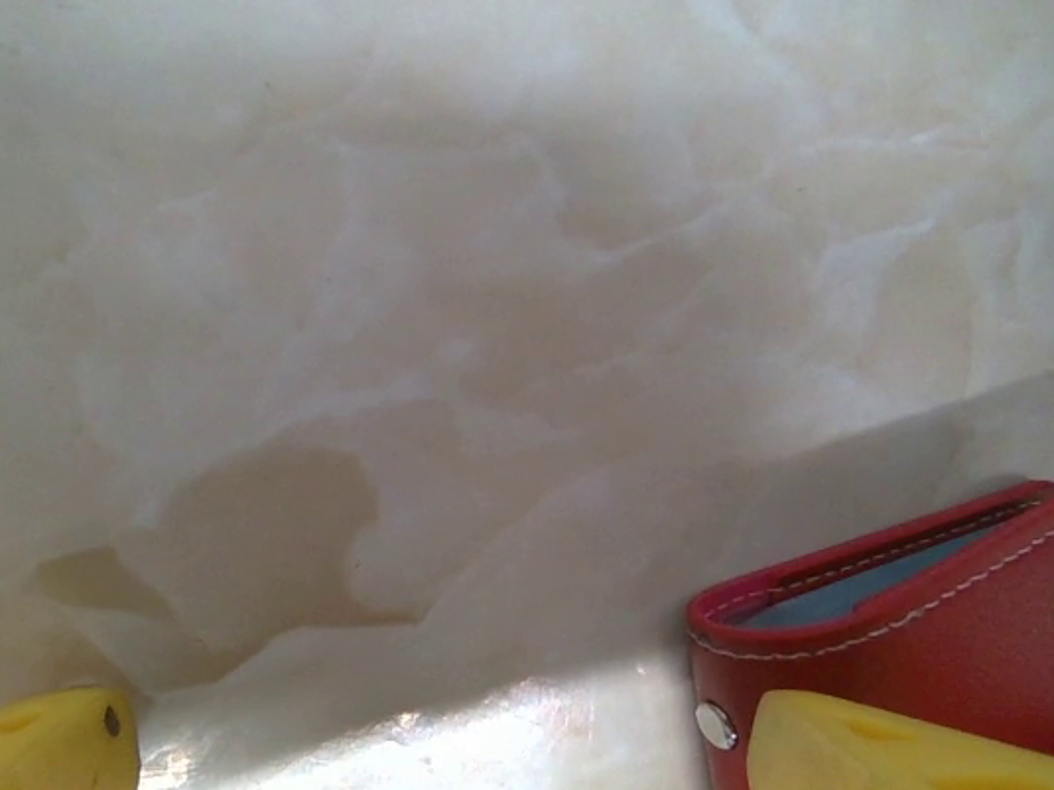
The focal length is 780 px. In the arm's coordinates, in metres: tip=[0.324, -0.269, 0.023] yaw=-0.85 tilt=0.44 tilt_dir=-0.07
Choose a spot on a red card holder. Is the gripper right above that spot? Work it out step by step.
Red card holder: at (968, 647)
Going straight down, the gripper lands at: (417, 687)
Gap right in the image ≈ 0.066 m
Gap up in the image ≈ 0.007 m
Image right, in the arm's axes = (cos(yaw), sin(yaw)) = (cos(-0.85), sin(-0.85)) = (0.660, -0.751)
Image up, in the arm's axes = (-sin(yaw), cos(yaw)) = (0.751, 0.660)
Move = gap right · image right + gap up · image up = 0.066 · (0.660, -0.751) + 0.007 · (0.751, 0.660) = (0.049, -0.045) m
New position = tip + move = (0.324, -0.269) + (0.049, -0.045) = (0.373, -0.314) m
Distance to move = √(0.049² + (-0.045)²) = 0.067 m
Lined up (within 0.02 m)? 0.067 ≥ 0.02, so no
